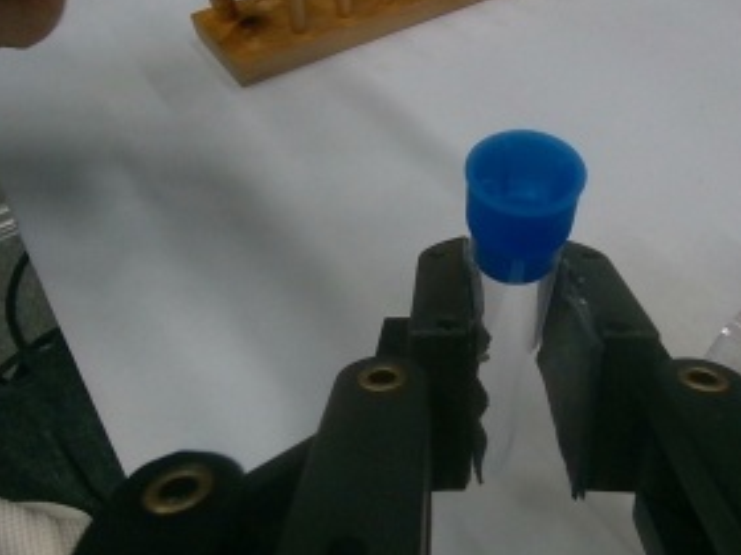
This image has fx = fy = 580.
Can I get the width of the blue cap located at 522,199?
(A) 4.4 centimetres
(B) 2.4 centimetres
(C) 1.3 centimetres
C
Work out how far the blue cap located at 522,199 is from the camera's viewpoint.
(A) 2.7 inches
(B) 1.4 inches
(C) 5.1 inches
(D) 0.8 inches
A
